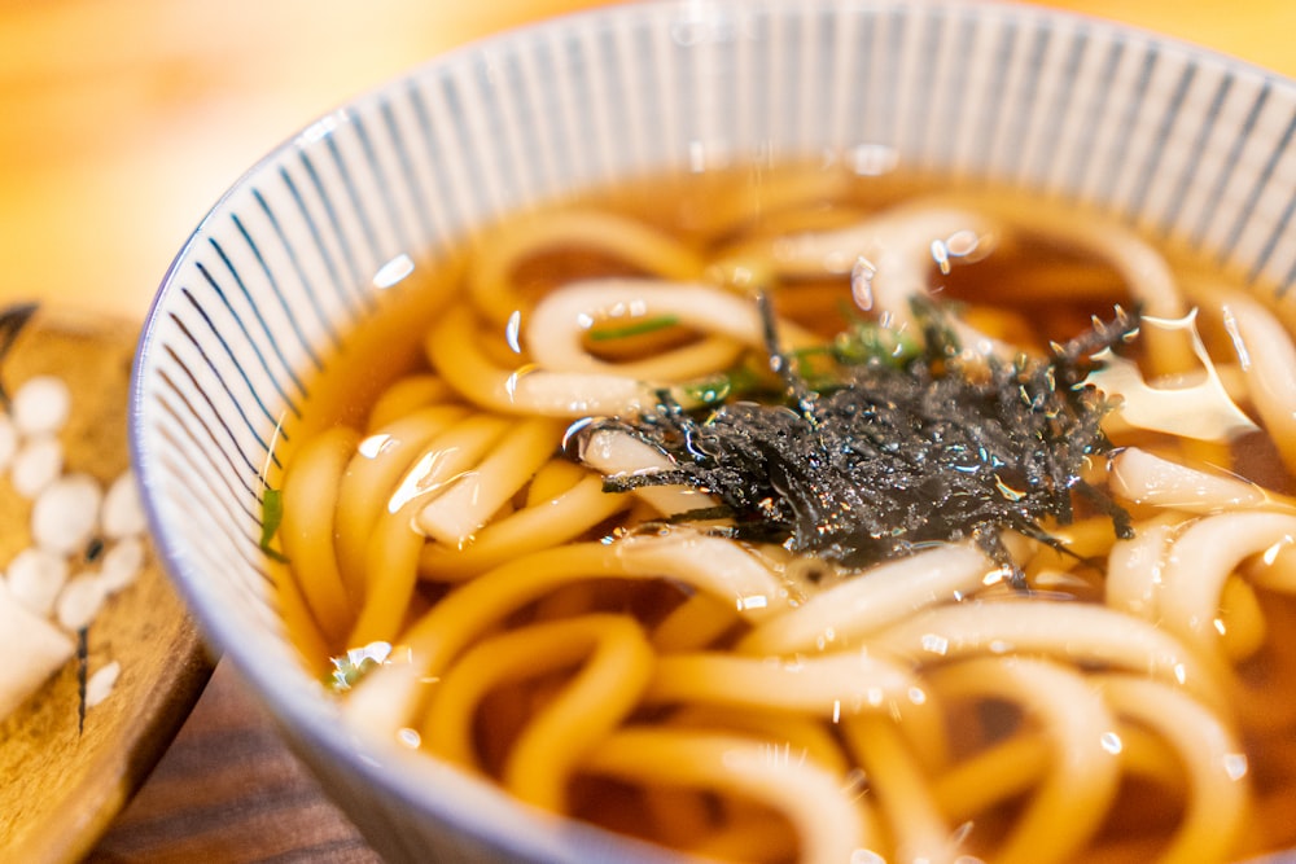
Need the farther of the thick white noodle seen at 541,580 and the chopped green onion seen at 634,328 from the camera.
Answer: the chopped green onion
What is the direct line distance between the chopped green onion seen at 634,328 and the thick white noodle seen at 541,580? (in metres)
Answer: 0.044 m
